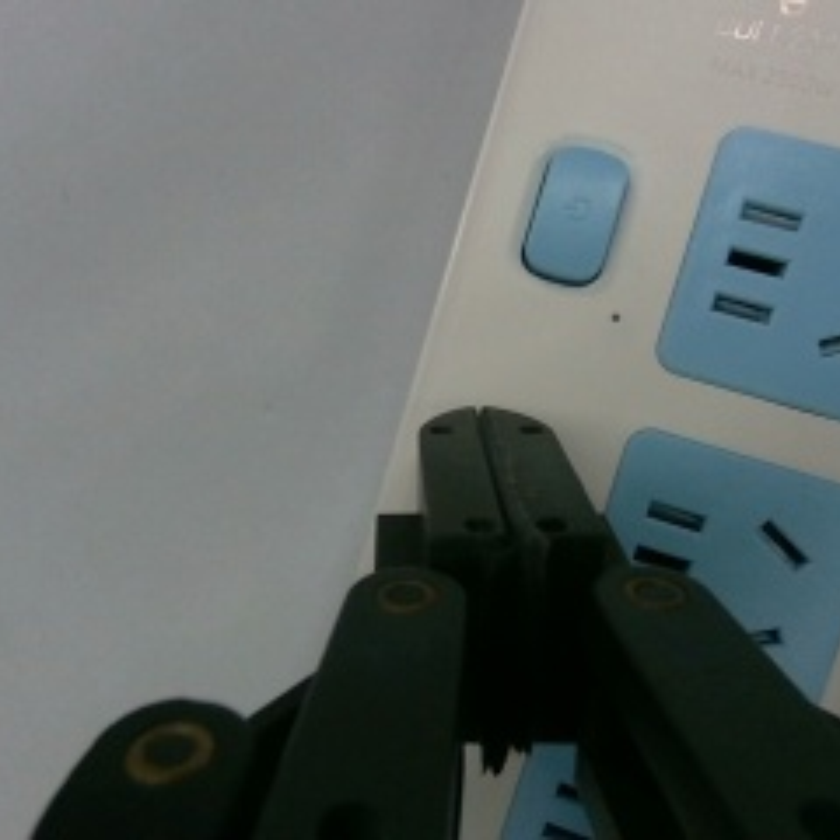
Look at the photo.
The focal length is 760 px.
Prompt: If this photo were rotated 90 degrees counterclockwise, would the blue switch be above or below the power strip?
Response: below

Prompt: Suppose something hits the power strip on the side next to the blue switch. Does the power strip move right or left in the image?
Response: right

